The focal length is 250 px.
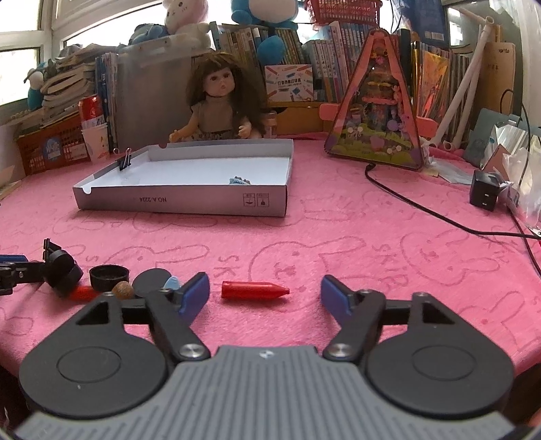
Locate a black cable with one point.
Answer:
[424,209]

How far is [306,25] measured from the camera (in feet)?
1.940

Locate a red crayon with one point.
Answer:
[254, 290]

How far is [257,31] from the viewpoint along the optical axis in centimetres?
54.3

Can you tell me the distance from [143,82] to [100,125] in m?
0.163

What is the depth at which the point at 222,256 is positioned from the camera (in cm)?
21.1

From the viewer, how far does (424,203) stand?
28.5 cm

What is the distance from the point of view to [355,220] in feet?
0.846

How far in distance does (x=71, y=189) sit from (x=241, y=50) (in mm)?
533

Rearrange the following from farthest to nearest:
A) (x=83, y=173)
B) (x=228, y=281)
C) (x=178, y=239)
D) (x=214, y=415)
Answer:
(x=83, y=173) → (x=178, y=239) → (x=228, y=281) → (x=214, y=415)

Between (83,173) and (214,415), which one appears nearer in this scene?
(214,415)

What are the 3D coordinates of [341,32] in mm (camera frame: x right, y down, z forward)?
(188, -485, 511)

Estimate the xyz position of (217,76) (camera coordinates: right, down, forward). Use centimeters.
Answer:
(-11.0, -30.1, 46.6)

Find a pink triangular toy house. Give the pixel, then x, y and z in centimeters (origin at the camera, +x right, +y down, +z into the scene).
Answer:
(375, 111), at (18.6, -19.1, 39.6)

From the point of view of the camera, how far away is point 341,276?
185 mm

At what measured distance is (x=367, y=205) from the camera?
11.16 inches

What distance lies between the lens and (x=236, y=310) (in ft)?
0.525

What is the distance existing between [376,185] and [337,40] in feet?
1.459

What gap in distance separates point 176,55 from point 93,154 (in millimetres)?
337

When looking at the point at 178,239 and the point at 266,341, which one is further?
the point at 178,239
